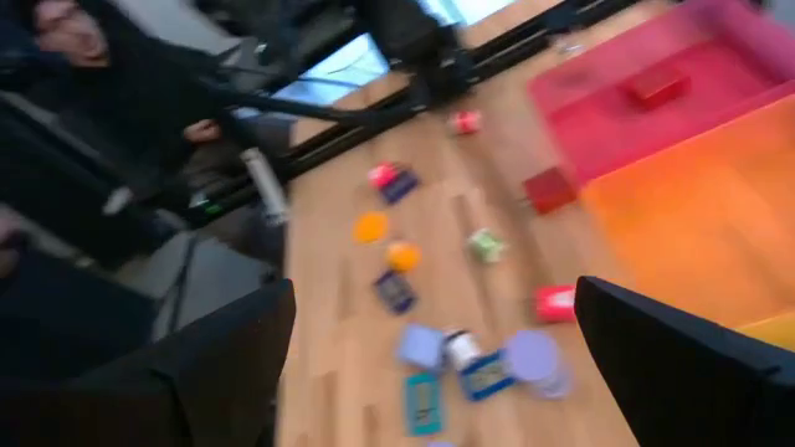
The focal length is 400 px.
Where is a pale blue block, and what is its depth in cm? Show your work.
Position in the image: (420, 349)
Endpoints: (418, 365), (428, 328)
Span in pixels = √((428 - 418)² + (365 - 328)²) = 38 px
True span ≈ 4.4 cm
Distance from the camera = focal length · true span / span in pixels = 400 · 4.4 / 38 = 46.3 cm
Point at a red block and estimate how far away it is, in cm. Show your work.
Position in the image: (550, 193)
Endpoints: (530, 200), (568, 181)
Span in pixels = √((568 - 530)² + (200 - 181)²) = 42 px
True span ≈ 5.3 cm
Distance from the camera = focal length · true span / span in pixels = 400 · 5.3 / 42 = 50.5 cm
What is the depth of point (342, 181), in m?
0.75
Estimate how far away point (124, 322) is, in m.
2.14
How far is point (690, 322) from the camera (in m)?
0.08
